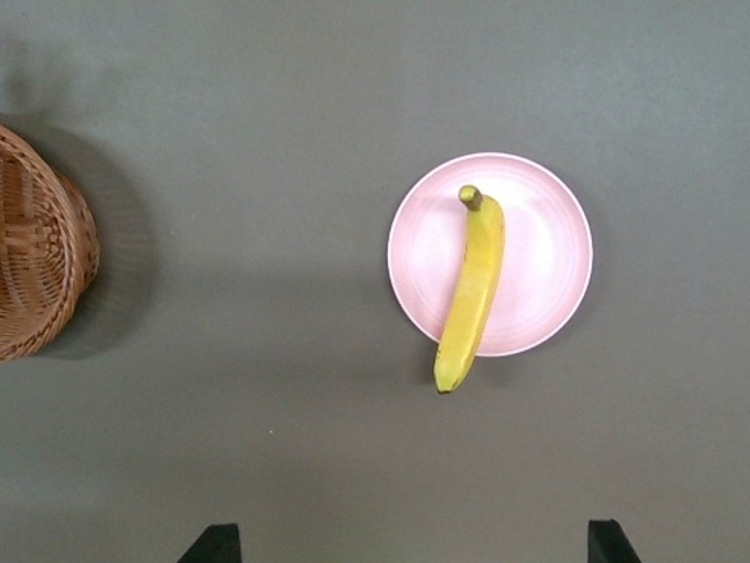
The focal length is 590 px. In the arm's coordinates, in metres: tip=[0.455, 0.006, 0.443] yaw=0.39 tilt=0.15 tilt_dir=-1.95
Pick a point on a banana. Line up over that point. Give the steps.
Banana: pixel (478, 277)
Spot straight below the gripper: (482, 287)
Error right in the image ≈ -0.004 m
Error up in the image ≈ 0.008 m
Image right, in the arm's axes = (cos(yaw), sin(yaw)) = (cos(0.39), sin(0.39)) = (0.925, 0.380)
Image up, in the arm's axes = (-sin(yaw), cos(yaw)) = (-0.380, 0.925)
Move = error right × image right + error up × image up = -0.004 × (0.925, 0.380) + 0.008 × (-0.380, 0.925) = (-0.007, 0.006) m
New position = tip + move = (0.455, 0.006) + (-0.007, 0.006) = (0.448, 0.012) m
Distance to move = √((-0.007)² + 0.006²) = 0.009 m
Lined up before the move (within 0.02 m)? 0.009 < 0.02, so yes
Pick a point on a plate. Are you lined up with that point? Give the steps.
Plate: pixel (546, 267)
Spot straight below the gripper: (482, 287)
Error right in the image ≈ 0.063 m
Error up in the image ≈ 0.015 m
Image right, in the arm's axes = (cos(yaw), sin(yaw)) = (cos(0.39), sin(0.39)) = (0.925, 0.380)
Image up, in the arm's axes = (-sin(yaw), cos(yaw)) = (-0.380, 0.925)
Move = error right × image right + error up × image up = 0.063 × (0.925, 0.380) + 0.015 × (-0.380, 0.925) = (0.053, 0.038) m
New position = tip + move = (0.455, 0.006) + (0.053, 0.038) = (0.508, 0.044) m
Distance to move = √(0.053² + 0.038²) = 0.065 m
Lined up (within 0.02 m)? 0.065 ≥ 0.02, so no
